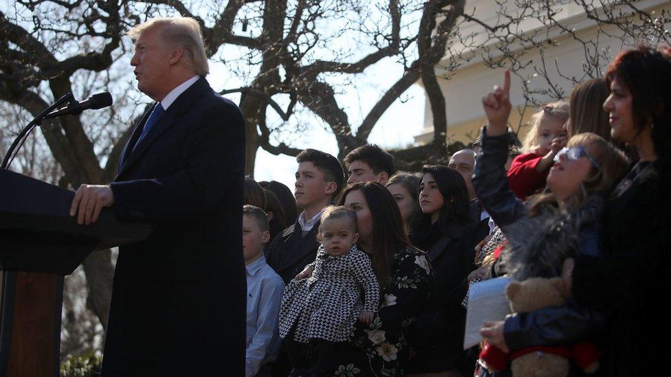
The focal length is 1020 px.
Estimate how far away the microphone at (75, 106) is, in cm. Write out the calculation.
Edges: (46, 115), (112, 99)
Physical size parallel to the image plane ≈ 27.5 cm
Size in the image = √((112 - 46)² + (115 - 99)²) = 68 px
Distance = focal length · physical size / size in the image = 1020 · 27.5 / 68 = 412.5 cm
